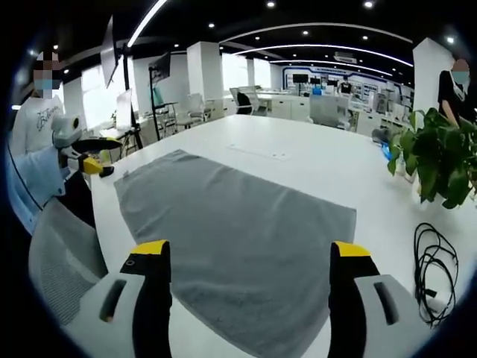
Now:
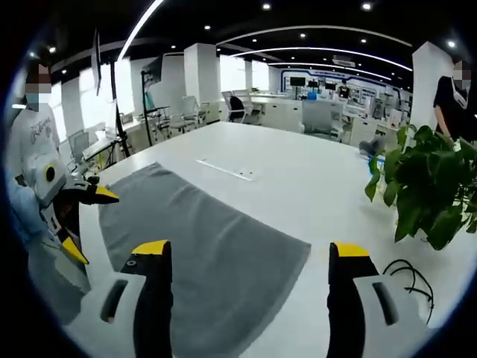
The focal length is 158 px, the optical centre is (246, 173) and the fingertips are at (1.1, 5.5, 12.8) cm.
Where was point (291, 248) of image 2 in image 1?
[339, 214]
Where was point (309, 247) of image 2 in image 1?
[355, 212]
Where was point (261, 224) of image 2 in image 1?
[308, 195]
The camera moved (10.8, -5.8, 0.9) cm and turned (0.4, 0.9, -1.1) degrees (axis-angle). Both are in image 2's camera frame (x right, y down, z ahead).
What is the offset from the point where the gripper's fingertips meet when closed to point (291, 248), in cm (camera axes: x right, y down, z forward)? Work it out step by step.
Match in image 1: (339, 214)
Lens distortion: too large to triangulate
Depth by eye ≈ 28.8 cm
Right of the camera ≈ 9.2 cm
Down from the camera ≈ 15.3 cm
Offset = (right, down, depth) - fingertips = (9.2, 15.3, 28.8) - (1.1, 5.5, 12.8) = (8.1, 9.8, 16.0) cm
Between the fingers? no
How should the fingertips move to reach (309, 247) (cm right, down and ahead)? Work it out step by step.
Match in image 1: (355, 212)
Lens distortion: too large to triangulate
Depth by eye ≈ 28.4 cm
Right of the camera ≈ 13.2 cm
Down from the camera ≈ 15.5 cm
Offset = (right, down, depth) - fingertips = (13.2, 15.5, 28.4) - (1.1, 5.5, 12.8) = (12.1, 10.0, 15.6) cm
Between the fingers? no
